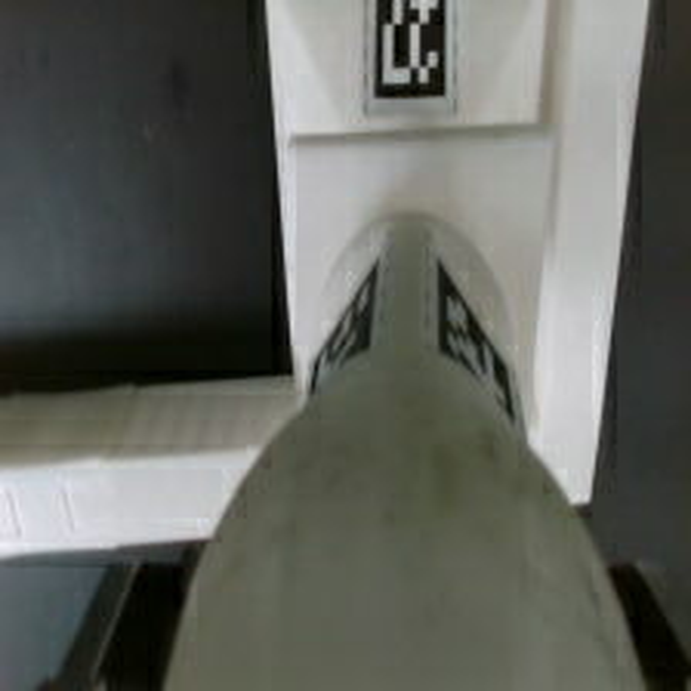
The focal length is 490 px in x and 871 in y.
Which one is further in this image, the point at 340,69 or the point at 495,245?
the point at 340,69

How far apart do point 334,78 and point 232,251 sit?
0.054 meters

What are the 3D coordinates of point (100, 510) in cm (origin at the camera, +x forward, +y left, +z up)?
(17.2, 8.8, -3.4)

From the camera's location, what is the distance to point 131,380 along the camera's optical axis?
194mm

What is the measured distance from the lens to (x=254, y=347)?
19.0 cm

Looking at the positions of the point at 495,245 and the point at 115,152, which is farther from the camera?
the point at 115,152

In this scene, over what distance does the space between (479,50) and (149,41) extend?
0.354 ft

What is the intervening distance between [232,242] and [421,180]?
0.086 m

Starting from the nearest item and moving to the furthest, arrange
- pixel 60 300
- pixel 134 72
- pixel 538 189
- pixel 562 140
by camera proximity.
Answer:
pixel 538 189
pixel 562 140
pixel 134 72
pixel 60 300

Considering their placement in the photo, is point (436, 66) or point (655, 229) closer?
point (436, 66)

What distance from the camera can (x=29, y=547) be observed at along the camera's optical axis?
175 millimetres

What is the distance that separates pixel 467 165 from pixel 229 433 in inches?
3.98

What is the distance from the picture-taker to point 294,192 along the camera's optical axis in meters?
0.122

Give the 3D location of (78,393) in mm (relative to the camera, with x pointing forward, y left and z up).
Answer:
(194, 108, -12)

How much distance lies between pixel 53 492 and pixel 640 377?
22.1 cm

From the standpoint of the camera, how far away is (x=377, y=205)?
12.2 centimetres

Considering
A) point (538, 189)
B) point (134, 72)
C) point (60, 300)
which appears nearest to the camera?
point (538, 189)

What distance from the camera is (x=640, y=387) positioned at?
19.5 centimetres

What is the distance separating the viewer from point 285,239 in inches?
6.99

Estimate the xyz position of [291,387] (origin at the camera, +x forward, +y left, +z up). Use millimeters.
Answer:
(188, 23, -10)

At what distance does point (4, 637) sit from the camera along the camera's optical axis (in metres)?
0.226

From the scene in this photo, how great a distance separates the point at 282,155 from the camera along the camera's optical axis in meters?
0.169
